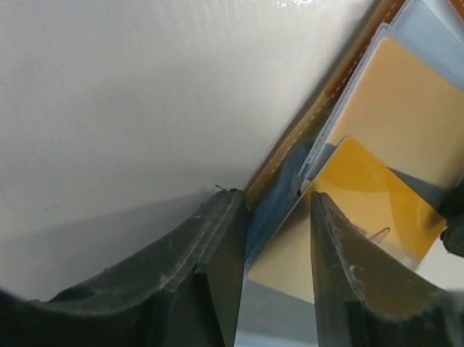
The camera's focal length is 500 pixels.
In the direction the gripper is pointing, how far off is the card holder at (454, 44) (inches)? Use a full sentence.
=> Along where the gripper points, the separation between its tips and the card holder at (454, 44) is 1.9 inches.
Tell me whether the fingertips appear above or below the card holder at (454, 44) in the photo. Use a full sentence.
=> In the photo, the fingertips are below the card holder at (454, 44).
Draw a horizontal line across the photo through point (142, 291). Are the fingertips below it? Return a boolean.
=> False.
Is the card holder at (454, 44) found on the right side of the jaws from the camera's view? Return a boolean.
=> True
